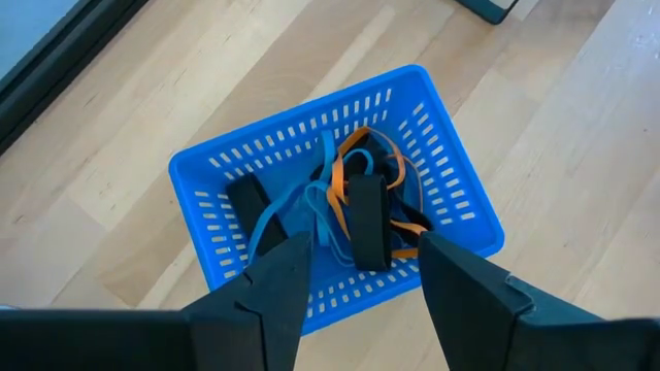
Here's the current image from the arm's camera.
What's the depth to the point at (329,20)?
The point at (329,20) sits about 0.26 m away.

What's the depth of the point at (493,120) in this frame?
I'd say 0.24 m.

what is distance between the point at (168,149) and the point at (44,22)
Around 0.13 m, point to point.

what depth is the point at (574,249) at
Roughly 0.23 m.

Length of the straight line joining the point at (493,120) and the point at (47,52)?
Just about 0.32 m.

Find the distance between the point at (611,129) and the camera.
Looks like 0.24 m.

